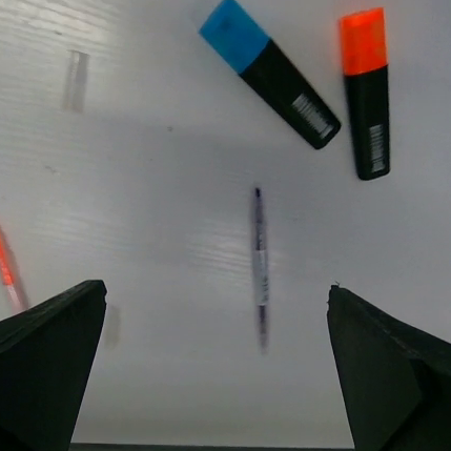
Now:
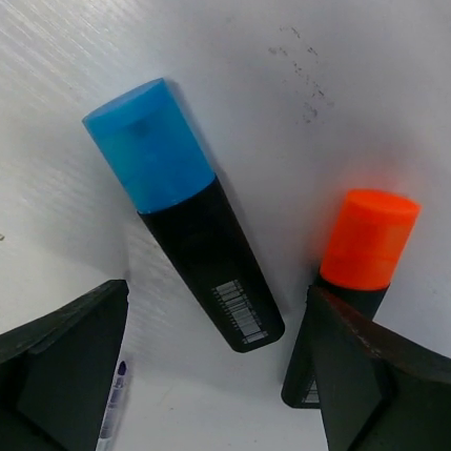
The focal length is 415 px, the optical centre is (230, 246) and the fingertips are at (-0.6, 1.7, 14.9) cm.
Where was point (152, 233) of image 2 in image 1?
[247, 82]
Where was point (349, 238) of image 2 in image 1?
[352, 43]
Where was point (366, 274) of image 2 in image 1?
[370, 59]
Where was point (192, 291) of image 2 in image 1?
[278, 113]
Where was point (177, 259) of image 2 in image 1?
[264, 94]
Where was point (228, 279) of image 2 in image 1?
[297, 94]
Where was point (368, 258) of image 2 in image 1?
[367, 49]
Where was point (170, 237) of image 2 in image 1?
[256, 81]
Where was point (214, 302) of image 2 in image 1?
[294, 114]
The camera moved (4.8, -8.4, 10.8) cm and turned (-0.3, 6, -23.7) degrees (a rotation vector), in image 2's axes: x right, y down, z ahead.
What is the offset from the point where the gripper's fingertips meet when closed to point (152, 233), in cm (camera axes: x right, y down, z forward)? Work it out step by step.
Same point in image 1: (247, 82)
Lens distortion: small
Corrected for the turn = (247, 82) rotated by (0.3, -6, 23.7) degrees = (269, 92)
Disparity in y = 92 − 233 = -141 px
Pixels from centre = 92 − 246 = -154 px
Depth = (focal length × move down − pixels from centre × move ahead) ÷ disparity = (415 × (-8.4) − (-154) × 10.8) ÷ (-141) = (-3486 − (-1663.2)) ÷ (-141) = -1822.8 ÷ (-141) = 12.9 cm
Right of the camera = (x − centre x) × depth ÷ focal length = (152 − 230) × 12.9 ÷ 415 = -2.4 cm
Down from the camera = (y − centre y) × depth ÷ focal length = (233 − 246) × 12.9 ÷ 415 = -0.4 cm
From the fingertips = (right, down, depth) − fingertips = (-2.4, -0.4, 12.9) − (-0.6, 1.7, 14.9) = (-1.8, -2.1, -2.0) cm
Between the fingers? no
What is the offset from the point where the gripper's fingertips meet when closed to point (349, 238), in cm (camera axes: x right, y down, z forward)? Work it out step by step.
Same point in image 1: (352, 43)
Lens distortion: small
Corrected for the turn = (352, 43) rotated by (0.3, -6, 23.7) degrees = (376, 103)
Disparity in y = 103 − 238 = -135 px
Pixels from centre = 103 − 246 = -143 px
Depth = (focal length × move down − pixels from centre × move ahead) ÷ disparity = (415 × (-8.4) − (-143) × 10.8) ÷ (-135) = (-3486 − (-1544.4)) ÷ (-135) = -1941.6 ÷ (-135) = 14.4 cm
Right of the camera = (x − centre x) × depth ÷ focal length = (349 − 230) × 14.4 ÷ 415 = 4.1 cm
Down from the camera = (y − centre y) × depth ÷ focal length = (238 − 246) × 14.4 ÷ 415 = -0.3 cm
From the fingertips = (right, down, depth) − fingertips = (4.1, -0.3, 14.4) − (-0.6, 1.7, 14.9) = (4.7, -2.0, -0.5) cm
Between the fingers? maybe
